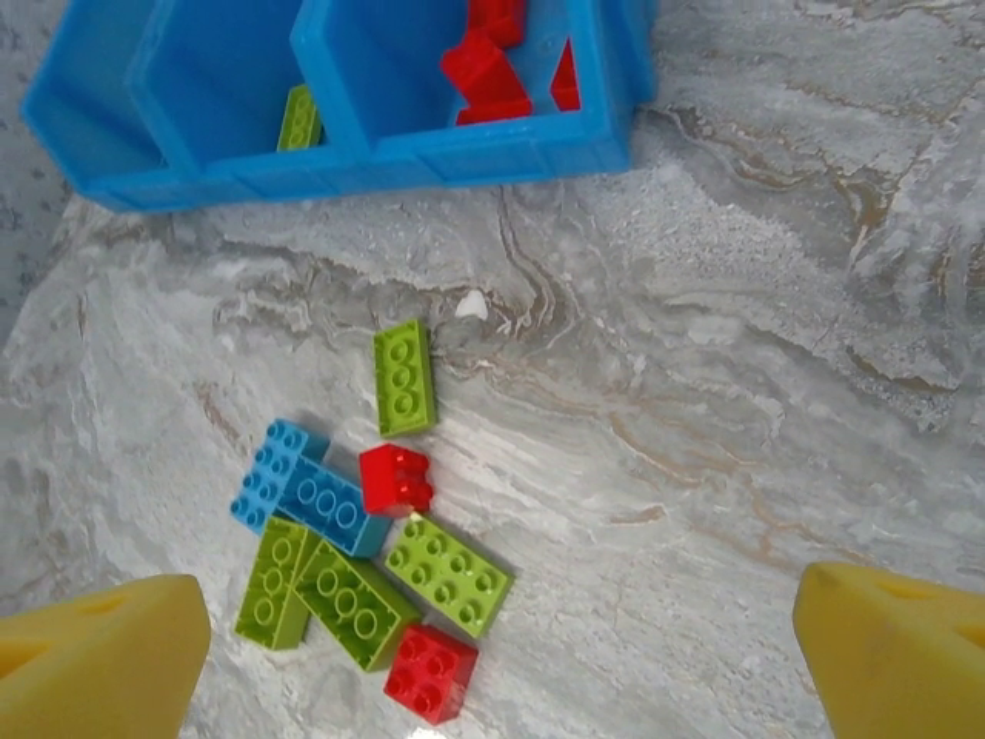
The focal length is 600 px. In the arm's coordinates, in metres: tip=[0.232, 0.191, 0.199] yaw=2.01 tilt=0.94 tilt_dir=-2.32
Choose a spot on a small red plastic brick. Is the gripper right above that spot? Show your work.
Small red plastic brick: at (433, 668)
Spot straight below the gripper: (706, 610)
Offset right in the picture ≈ -0.118 m
Offset up in the picture ≈ -0.022 m
Picture right, in the arm's axes = (cos(yaw), sin(yaw)) = (cos(2.01), sin(2.01)) = (-0.425, 0.905)
Picture up, in the arm's axes = (-sin(yaw), cos(yaw)) = (-0.905, -0.425)
Move = offset right × picture right + offset up × picture up = -0.118 × (-0.425, 0.905) + (-0.022) × (-0.905, -0.425) = (0.070, -0.097) m
Goal = tip + move = (0.232, 0.191) + (0.070, -0.097) = (0.302, 0.094) m
Distance to move = √(0.070² + (-0.097)²) = 0.120 m
Lined up (within 0.02 m)? 0.120 ≥ 0.02, so no
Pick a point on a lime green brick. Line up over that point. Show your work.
Lime green brick: at (442, 570)
Spot straight below the gripper: (706, 610)
Offset right in the picture ≈ -0.120 m
Offset up in the picture ≈ 0.021 m
Picture right, in the arm's axes = (cos(yaw), sin(yaw)) = (cos(2.01), sin(2.01)) = (-0.425, 0.905)
Picture up, in the arm's axes = (-sin(yaw), cos(yaw)) = (-0.905, -0.425)
Move = offset right × picture right + offset up × picture up = -0.120 × (-0.425, 0.905) + 0.021 × (-0.905, -0.425) = (0.032, -0.118) m
Goal = tip + move = (0.232, 0.191) + (0.032, -0.118) = (0.264, 0.073) m
Distance to move = √(0.032² + (-0.118)²) = 0.122 m
Lined up already (within 0.02 m)? 0.122 ≥ 0.02, so no
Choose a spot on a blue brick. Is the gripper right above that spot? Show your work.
Blue brick: at (319, 499)
Spot straight below the gripper: (706, 610)
Offset right in the picture ≈ -0.188 m
Offset up in the picture ≈ 0.060 m
Picture right, in the arm's axes = (cos(yaw), sin(yaw)) = (cos(2.01), sin(2.01)) = (-0.425, 0.905)
Picture up, in the arm's axes = (-sin(yaw), cos(yaw)) = (-0.905, -0.425)
Move = offset right × picture right + offset up × picture up = -0.188 × (-0.425, 0.905) + 0.060 × (-0.905, -0.425) = (0.026, -0.196) m
Goal = tip + move = (0.232, 0.191) + (0.026, -0.196) = (0.258, -0.005) m
Distance to move = √(0.026² + (-0.196)²) = 0.198 m
Lined up (within 0.02 m)? 0.198 ≥ 0.02, so no
